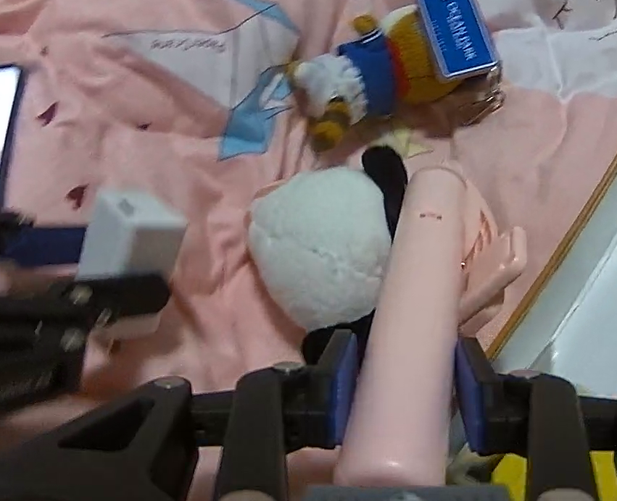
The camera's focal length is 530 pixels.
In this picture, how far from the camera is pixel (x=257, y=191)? Approx. 33.6 centimeters
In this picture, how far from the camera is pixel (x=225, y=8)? Approx. 31.4 centimeters
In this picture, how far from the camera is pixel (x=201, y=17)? Approx. 31.5 centimeters
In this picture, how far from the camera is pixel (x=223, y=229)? Approx. 33.0 centimeters
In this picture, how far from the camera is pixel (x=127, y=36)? Approx. 29.7 centimeters
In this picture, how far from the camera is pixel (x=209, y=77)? Approx. 31.6 centimeters
